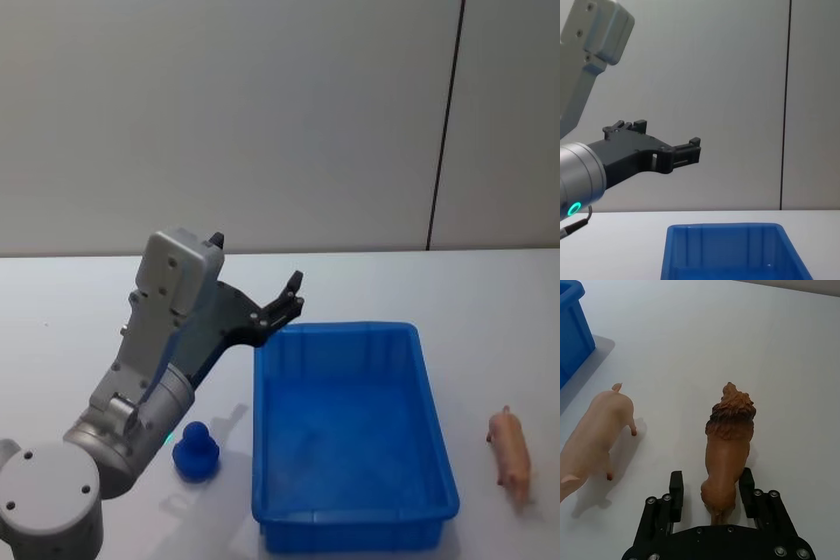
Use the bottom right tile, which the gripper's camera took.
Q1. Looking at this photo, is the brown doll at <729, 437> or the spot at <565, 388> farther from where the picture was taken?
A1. spot at <565, 388>

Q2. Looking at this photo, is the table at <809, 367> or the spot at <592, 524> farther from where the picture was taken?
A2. table at <809, 367>

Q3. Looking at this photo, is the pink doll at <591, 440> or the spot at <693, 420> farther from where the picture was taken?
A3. spot at <693, 420>

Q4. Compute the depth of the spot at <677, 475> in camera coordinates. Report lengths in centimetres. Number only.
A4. 16.3

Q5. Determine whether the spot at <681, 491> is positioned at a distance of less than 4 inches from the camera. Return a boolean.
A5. False

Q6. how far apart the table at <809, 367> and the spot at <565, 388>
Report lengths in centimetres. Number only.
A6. 27.8

